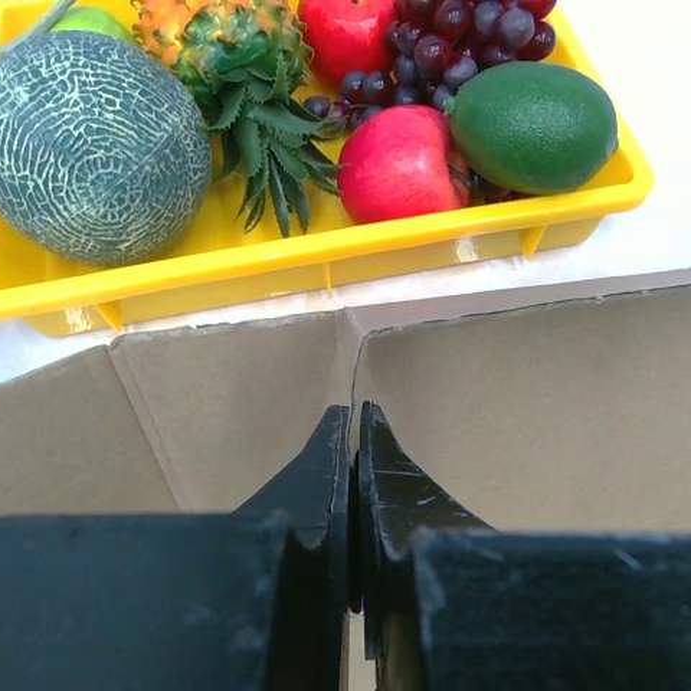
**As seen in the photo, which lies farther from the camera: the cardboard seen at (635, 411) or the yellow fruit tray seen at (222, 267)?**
The yellow fruit tray lies farther out.

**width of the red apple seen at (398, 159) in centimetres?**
Just about 6.5 centimetres.

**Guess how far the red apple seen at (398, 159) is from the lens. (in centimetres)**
It's roughly 29.4 centimetres from the lens.

